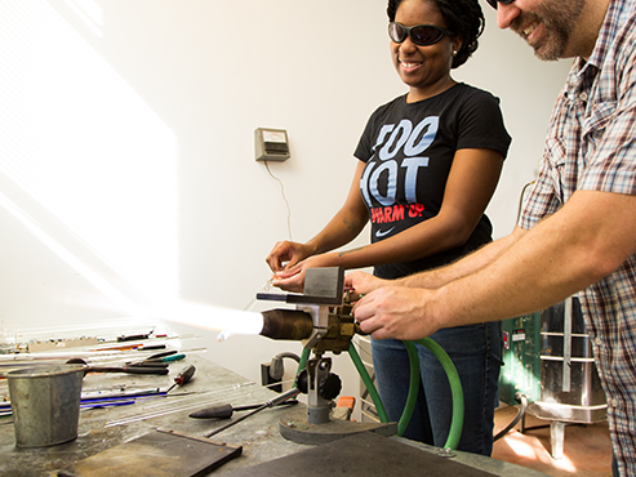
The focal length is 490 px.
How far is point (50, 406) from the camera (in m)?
0.864
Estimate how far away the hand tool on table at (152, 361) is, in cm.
154.3
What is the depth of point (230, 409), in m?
1.012
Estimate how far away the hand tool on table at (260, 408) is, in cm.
107.3
